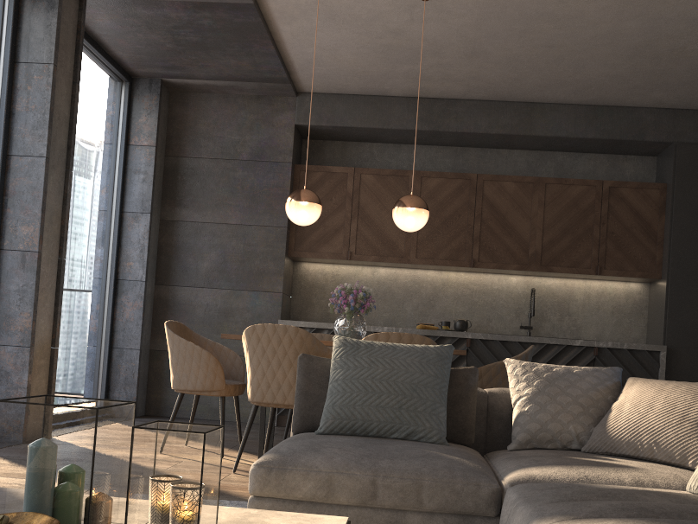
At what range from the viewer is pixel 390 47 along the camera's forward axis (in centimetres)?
600

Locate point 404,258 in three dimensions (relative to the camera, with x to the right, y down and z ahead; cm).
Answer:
(51, -3, 704)

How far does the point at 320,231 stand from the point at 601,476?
4894 mm

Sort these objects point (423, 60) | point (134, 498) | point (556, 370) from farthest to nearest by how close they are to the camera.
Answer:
point (423, 60) > point (556, 370) > point (134, 498)

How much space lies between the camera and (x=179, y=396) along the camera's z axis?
4.78m

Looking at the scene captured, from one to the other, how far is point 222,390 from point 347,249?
2665mm

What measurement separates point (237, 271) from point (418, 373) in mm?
4160

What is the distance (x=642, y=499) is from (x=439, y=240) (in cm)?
511

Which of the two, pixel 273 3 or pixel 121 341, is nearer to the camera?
pixel 273 3

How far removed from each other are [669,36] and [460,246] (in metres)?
2.44

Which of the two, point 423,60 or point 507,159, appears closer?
point 423,60

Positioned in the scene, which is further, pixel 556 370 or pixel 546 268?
pixel 546 268

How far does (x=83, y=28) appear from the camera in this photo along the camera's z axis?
212 inches

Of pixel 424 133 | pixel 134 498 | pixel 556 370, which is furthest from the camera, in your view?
pixel 424 133

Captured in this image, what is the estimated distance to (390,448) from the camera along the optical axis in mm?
2689

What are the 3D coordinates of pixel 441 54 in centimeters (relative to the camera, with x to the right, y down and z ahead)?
(71, -160, 606)

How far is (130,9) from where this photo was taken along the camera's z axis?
5.57 meters

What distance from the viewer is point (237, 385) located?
15.8 feet

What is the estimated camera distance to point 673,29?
5.34m

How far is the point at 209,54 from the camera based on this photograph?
20.6 ft

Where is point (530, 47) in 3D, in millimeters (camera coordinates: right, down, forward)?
(1349, -1584, 5802)

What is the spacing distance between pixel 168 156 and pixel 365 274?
214cm

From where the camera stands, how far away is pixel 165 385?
6.95 meters
